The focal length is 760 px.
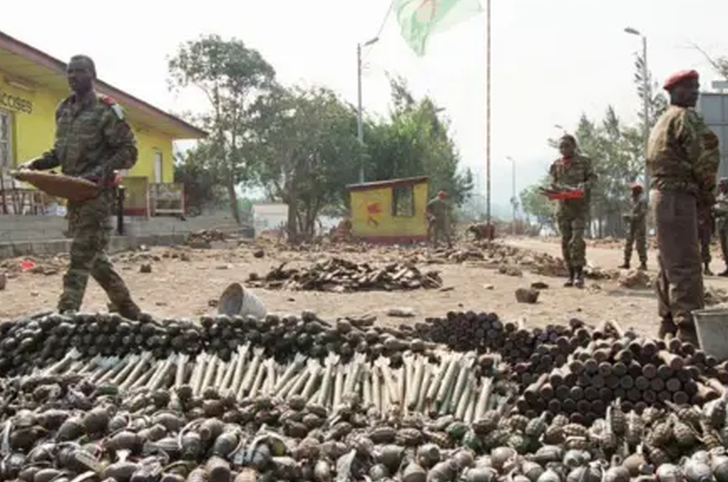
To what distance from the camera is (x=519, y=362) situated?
5.14m

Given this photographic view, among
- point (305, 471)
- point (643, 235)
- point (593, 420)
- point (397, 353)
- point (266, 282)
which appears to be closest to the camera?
point (305, 471)

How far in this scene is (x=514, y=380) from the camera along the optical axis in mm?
4873

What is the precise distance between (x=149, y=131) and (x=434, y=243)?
12.8m

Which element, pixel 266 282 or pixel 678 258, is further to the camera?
pixel 266 282

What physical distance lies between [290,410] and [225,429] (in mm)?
659

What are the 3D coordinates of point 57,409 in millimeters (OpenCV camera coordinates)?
(-1600, 880, 3994)

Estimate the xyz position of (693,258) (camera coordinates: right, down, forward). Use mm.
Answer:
(2564, 137, 5826)

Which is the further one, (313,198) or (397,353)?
(313,198)

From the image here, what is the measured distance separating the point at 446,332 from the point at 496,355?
99cm

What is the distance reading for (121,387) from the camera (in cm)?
460

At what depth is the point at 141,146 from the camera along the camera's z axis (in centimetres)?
2941

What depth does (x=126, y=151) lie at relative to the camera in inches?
261

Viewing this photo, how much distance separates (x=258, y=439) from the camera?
3269mm

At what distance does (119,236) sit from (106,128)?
12.6 meters

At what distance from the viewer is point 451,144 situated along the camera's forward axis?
47102 millimetres

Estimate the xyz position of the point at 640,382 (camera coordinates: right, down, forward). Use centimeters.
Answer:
(152, 78, 413)

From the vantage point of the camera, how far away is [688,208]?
5.85 metres

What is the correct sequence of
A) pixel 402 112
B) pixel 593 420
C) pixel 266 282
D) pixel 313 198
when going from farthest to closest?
pixel 402 112
pixel 313 198
pixel 266 282
pixel 593 420

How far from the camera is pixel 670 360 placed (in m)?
4.24

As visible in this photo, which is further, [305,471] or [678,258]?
[678,258]

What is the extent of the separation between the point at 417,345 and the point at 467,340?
1.81ft

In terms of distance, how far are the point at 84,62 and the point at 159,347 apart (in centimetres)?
263
